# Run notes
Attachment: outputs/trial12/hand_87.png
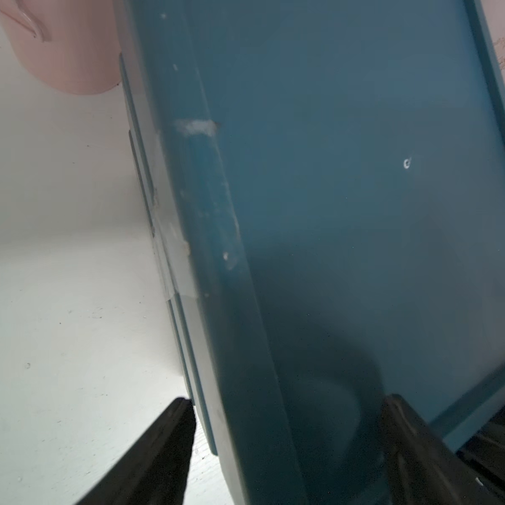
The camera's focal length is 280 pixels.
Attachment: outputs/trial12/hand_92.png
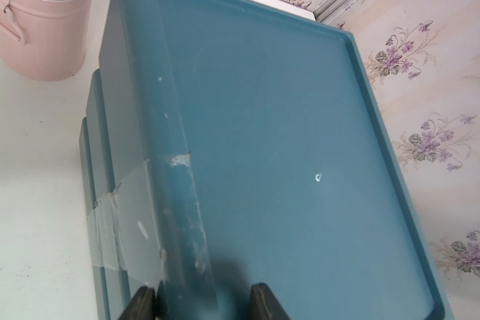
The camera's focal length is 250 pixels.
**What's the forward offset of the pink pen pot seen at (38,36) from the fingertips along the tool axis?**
About 18.5 cm, forward only.

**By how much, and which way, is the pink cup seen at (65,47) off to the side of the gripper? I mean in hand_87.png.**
17.3 cm to the left, more or less.

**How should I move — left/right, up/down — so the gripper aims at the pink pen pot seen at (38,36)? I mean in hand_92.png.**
15.1 cm to the left and 7.9 cm up, roughly.

